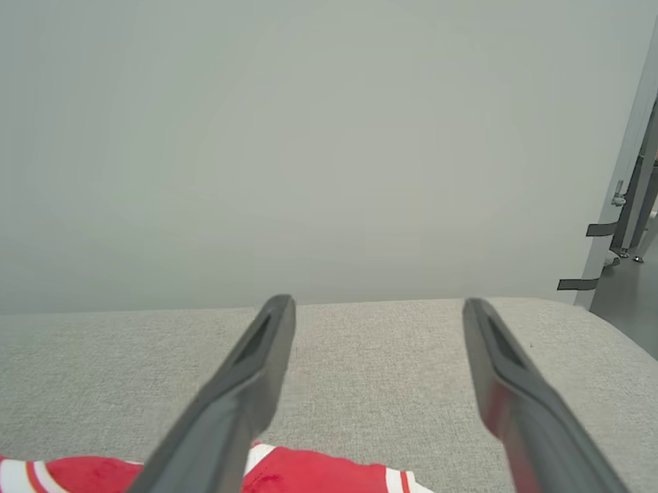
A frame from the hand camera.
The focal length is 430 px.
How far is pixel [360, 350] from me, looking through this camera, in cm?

Depth: 34.1 cm.

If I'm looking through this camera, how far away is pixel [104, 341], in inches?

It's roughly 14.1 in from the lens.

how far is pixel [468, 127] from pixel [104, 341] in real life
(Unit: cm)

About 44.7 cm.

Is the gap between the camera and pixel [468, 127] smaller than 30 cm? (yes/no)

no

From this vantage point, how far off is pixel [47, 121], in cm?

Approximately 52.8 cm.

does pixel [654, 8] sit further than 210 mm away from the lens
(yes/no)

yes

